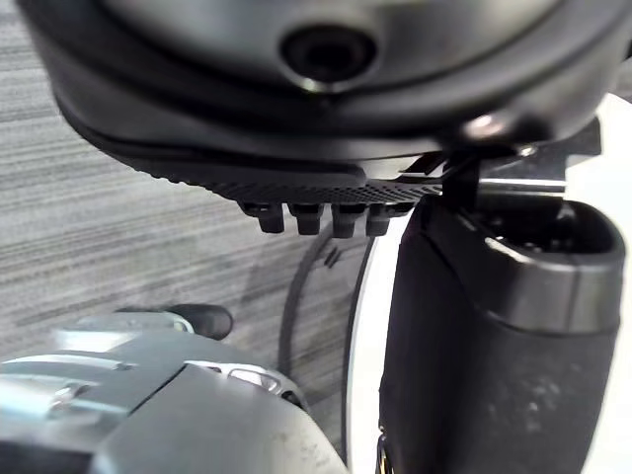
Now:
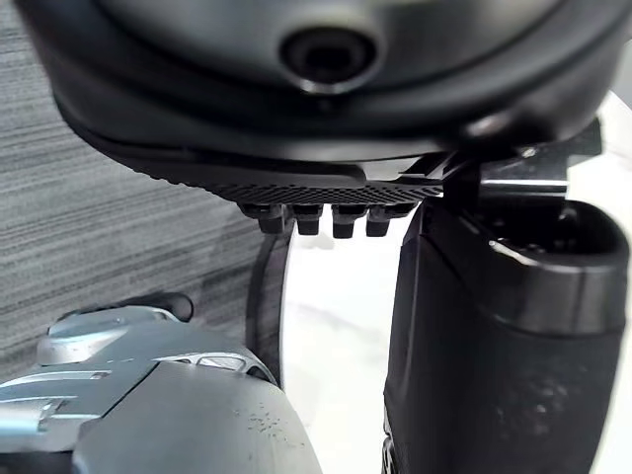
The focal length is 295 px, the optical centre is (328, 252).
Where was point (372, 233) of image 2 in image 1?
on the gripper
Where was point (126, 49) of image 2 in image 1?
on the gripper
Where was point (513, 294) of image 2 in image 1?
on the gripper
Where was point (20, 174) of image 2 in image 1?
[78, 180]
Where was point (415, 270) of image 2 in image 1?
on the gripper
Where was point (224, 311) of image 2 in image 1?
[260, 328]
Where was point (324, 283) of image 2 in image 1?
hidden
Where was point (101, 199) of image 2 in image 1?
[154, 211]
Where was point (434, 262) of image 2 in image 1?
on the gripper
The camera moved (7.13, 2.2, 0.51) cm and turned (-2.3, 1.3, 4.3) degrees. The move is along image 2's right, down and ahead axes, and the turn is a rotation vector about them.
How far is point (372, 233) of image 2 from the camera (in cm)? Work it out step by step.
Match in image 1: it moves with the camera, so can't triangulate
Depth ≈ 14.0 cm
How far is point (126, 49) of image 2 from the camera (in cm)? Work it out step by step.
Match in image 1: it moves with the camera, so can't triangulate
Depth ≈ 4.1 cm
